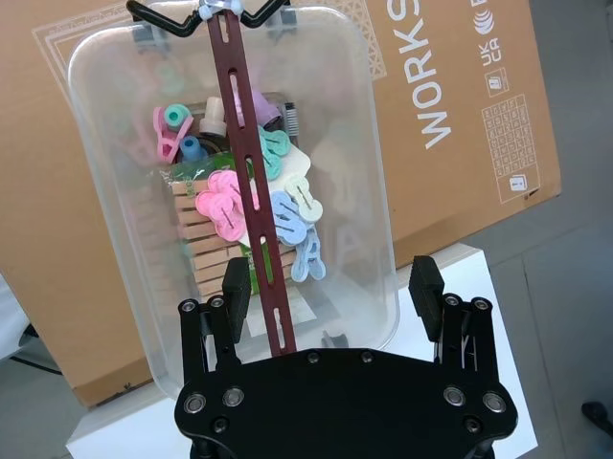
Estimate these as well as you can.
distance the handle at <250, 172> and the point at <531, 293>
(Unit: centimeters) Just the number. 114.5
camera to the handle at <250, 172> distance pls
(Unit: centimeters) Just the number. 25.2
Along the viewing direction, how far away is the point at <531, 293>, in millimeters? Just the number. 1118
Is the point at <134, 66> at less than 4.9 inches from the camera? no
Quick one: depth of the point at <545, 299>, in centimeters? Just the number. 113.3
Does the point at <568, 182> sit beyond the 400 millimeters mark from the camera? yes
